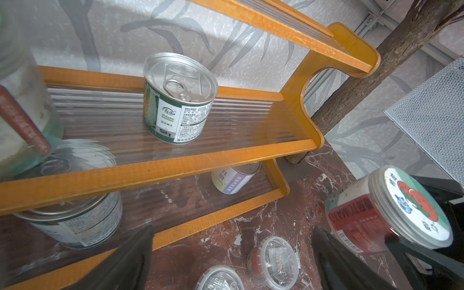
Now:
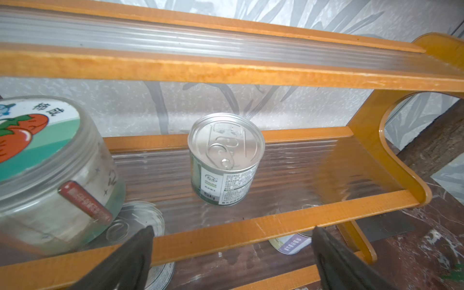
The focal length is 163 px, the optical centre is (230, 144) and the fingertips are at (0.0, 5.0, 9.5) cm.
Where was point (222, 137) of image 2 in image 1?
[179, 76]
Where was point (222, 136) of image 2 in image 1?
[178, 74]
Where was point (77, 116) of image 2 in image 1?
out of view
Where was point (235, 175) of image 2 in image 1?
[192, 108]
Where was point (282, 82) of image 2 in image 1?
[239, 17]
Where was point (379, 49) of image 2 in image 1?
[306, 24]
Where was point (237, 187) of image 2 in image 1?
[193, 123]
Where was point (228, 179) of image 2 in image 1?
[186, 112]
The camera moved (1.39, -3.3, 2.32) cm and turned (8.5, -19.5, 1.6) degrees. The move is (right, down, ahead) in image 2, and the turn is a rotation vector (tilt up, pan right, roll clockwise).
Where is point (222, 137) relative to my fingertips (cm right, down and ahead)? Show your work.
Match in image 1: (179, 76)
Lens distortion: small, but non-square pixels can throw off triangulation
Depth by eye ~ 16.2 cm
Right of the camera = (x - centre x) * depth / focal length = (222 - 230) * 16.2 / 163 = -0.8 cm
Down from the camera = (y - centre y) * depth / focal length = (137 - 144) * 16.2 / 163 = -0.7 cm
Offset = (right, down, depth) - fingertips = (-0.8, -0.7, 16.2) - (0.0, 5.0, 9.5) = (-0.8, -5.7, 6.7) cm
Would the fingertips close on that exact spot? no
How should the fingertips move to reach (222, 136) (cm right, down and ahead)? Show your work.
Match in image 1: (178, 74)
Lens distortion: small, but non-square pixels can throw off triangulation
Depth by eye ~ 16.3 cm
Right of the camera = (x - centre x) * depth / focal length = (222 - 230) * 16.3 / 163 = -0.8 cm
Down from the camera = (y - centre y) * depth / focal length = (136 - 144) * 16.3 / 163 = -0.8 cm
Offset = (right, down, depth) - fingertips = (-0.8, -0.8, 16.3) - (0.0, 5.0, 9.5) = (-0.8, -5.8, 6.8) cm
Would the fingertips close on that exact spot? no
